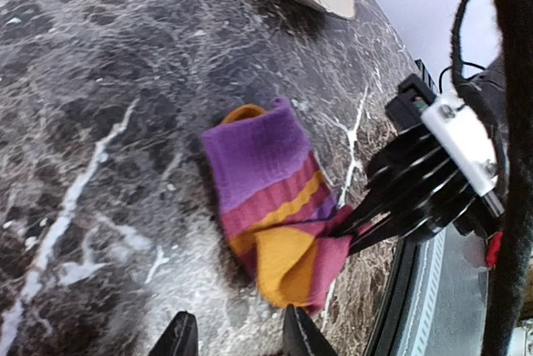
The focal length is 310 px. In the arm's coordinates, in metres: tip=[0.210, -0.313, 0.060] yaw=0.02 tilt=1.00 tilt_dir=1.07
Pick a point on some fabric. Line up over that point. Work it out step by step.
Fabric: at (279, 214)
Going straight down, the gripper lands at: (170, 308)
Offset right in the picture ≈ 0.056 m
Offset up in the picture ≈ 0.049 m
Picture right, in the arm's axes = (cos(yaw), sin(yaw)) = (cos(0.02), sin(0.02)) = (1.000, 0.020)
Picture up, in the arm's axes = (-sin(yaw), cos(yaw)) = (-0.020, 1.000)
Move = offset right * picture right + offset up * picture up = 0.056 * (1.000, 0.020) + 0.049 * (-0.020, 1.000) = (0.055, 0.050) m
Goal = tip + move = (0.210, -0.313) + (0.055, 0.050) = (0.265, -0.263) m
Length of the move = sqrt(0.055^2 + 0.050^2) = 0.074 m
Lined up already (within 0.02 m)? 0.074 >= 0.02, so no
